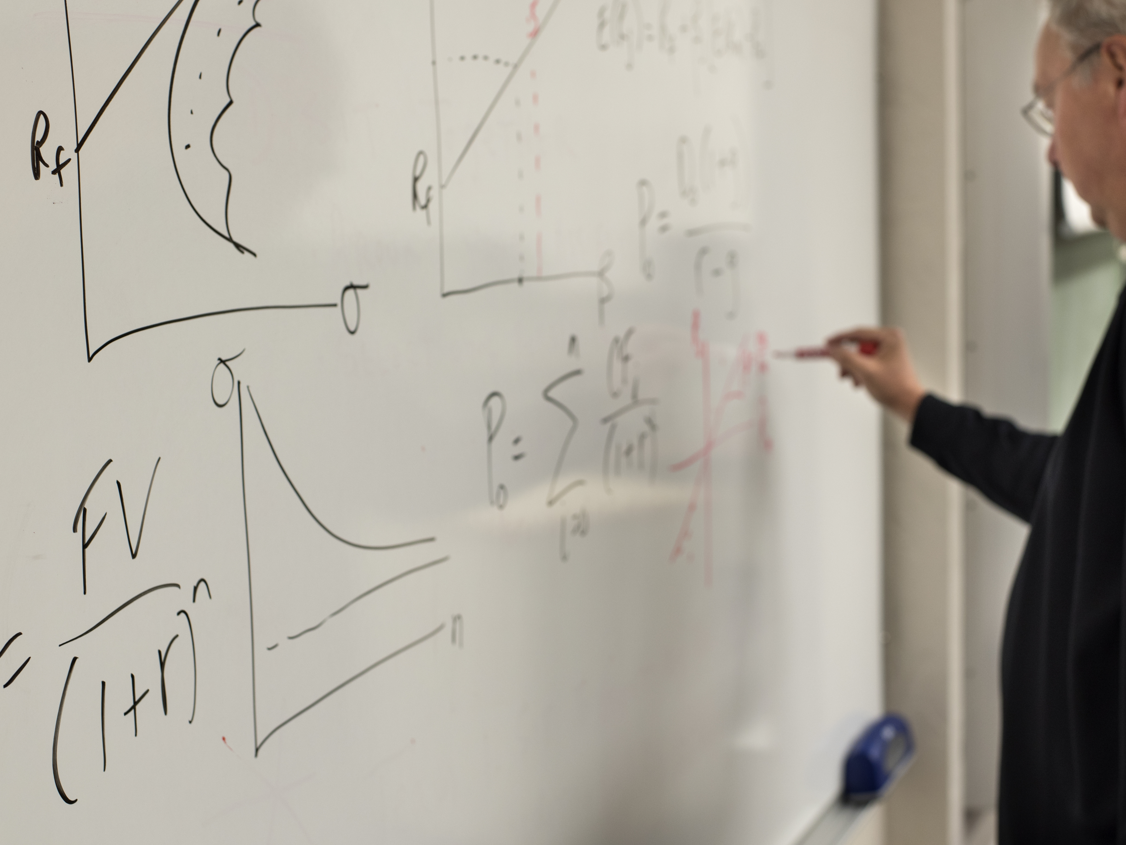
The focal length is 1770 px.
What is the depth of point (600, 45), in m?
1.583
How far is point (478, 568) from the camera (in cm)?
146.7
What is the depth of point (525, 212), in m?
1.501
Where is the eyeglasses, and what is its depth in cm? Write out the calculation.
Location: (1039, 105)
Edge pixels: (1031, 127), (1096, 42)
Span in the image = sqrt((1096 - 1031)^2 + (127 - 42)^2) = 107 px
Real span ≈ 12.5 cm
Distance = focal length * real span / span in the image = 1770 * 12.5 / 107 = 206.8 cm
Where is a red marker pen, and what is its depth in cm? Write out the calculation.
Location: (825, 352)
Edge pixels: (774, 355), (881, 345)
Span in the image = sqrt((881 - 774)^2 + (355 - 345)^2) = 107 px
Real span ≈ 12.0 cm
Distance = focal length * real span / span in the image = 1770 * 12.0 / 107 = 198.5 cm
